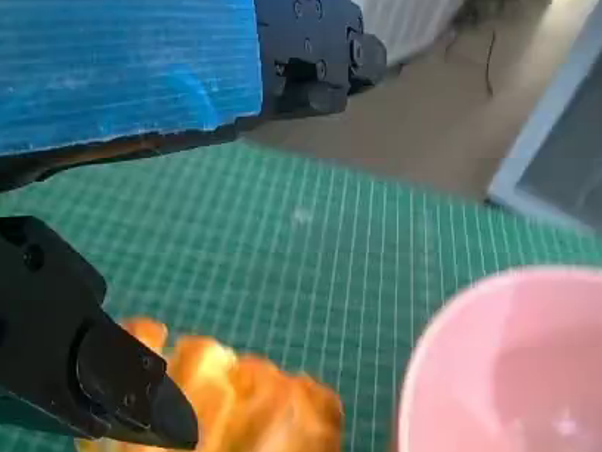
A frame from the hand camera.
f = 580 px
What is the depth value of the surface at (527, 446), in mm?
252

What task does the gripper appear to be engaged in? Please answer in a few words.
Apparently handling an orange object near a pink container

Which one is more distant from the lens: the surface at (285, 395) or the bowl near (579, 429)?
bowl near (579, 429)

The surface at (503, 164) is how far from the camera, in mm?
1212

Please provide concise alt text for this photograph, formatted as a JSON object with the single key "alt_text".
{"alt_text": "Close view from a gripper with black and blue parts above a green gridded surface, with a blurry orange object and a pink container nearby."}

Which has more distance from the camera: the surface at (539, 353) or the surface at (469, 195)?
surface at (469, 195)

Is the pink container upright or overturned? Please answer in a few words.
Upright, with its opening visible

